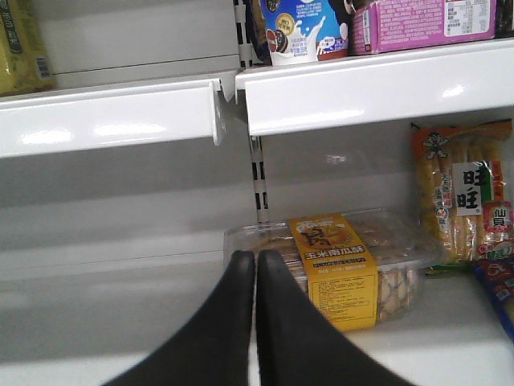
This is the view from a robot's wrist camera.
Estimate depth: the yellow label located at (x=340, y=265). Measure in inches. 16.1 inches.
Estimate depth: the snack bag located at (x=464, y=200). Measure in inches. 20.3 inches.
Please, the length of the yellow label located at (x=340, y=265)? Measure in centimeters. 14.6 centimeters.
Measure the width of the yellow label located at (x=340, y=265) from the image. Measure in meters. 0.072 meters.
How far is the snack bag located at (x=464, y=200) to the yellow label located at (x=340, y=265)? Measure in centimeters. 21.9 centimeters.
